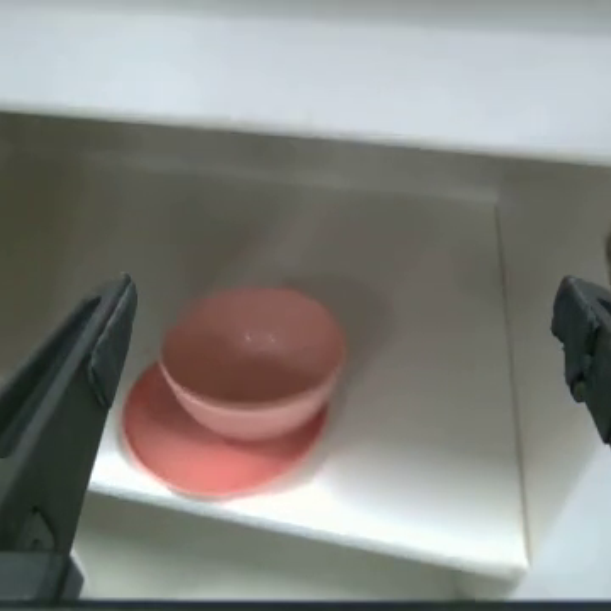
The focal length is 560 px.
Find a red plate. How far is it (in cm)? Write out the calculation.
Pixel: (214, 455)
Edges: (123, 416), (298, 464)
Span in pixels = sqrt((298 - 123)^2 + (464 - 416)^2) = 181 px
Physical span: about 14.0 cm
Distance from the camera = focal length * physical span / span in pixels = 560 * 14.0 / 181 = 43.3 cm
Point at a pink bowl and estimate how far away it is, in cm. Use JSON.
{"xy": [252, 360], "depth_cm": 46.6}
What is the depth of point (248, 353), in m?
0.471
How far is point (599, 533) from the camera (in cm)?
26.7
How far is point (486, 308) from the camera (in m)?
0.506
